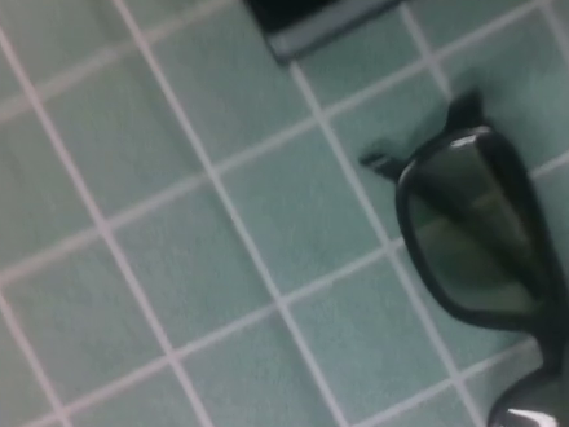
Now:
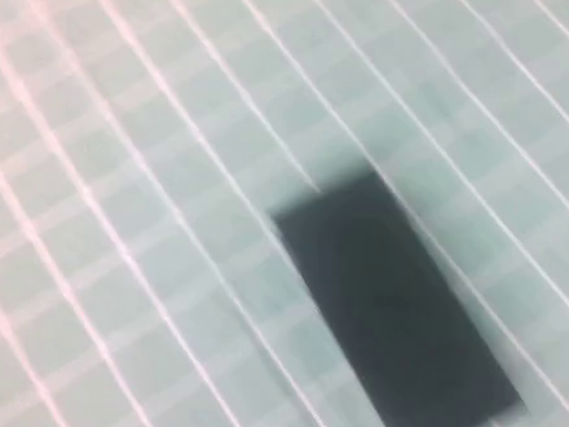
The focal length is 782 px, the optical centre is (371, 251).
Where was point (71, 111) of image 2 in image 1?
out of view
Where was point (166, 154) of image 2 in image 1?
out of view
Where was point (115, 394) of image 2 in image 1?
out of view
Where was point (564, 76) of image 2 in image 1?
out of view
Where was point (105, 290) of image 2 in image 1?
out of view
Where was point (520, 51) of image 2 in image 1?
out of view
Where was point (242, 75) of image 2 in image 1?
out of view
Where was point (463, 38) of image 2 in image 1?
out of view
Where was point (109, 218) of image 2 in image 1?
out of view
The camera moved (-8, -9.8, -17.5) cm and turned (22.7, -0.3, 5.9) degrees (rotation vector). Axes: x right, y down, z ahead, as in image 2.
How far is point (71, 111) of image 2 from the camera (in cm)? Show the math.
Match in image 1: out of view, so can't triangulate
Depth by eye ≈ 53.6 cm
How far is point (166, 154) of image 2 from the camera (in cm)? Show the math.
Match in image 1: out of view, so can't triangulate
Depth by eye ≈ 51.9 cm
